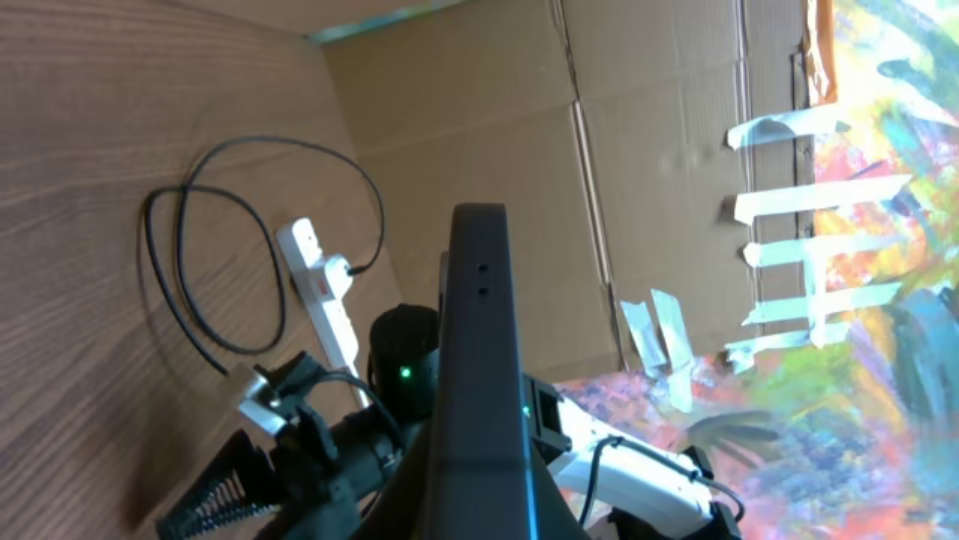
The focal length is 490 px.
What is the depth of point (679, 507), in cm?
43.3
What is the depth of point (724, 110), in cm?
90.3
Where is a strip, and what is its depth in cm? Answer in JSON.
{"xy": [833, 194], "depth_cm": 94.8}
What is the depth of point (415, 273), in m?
1.04
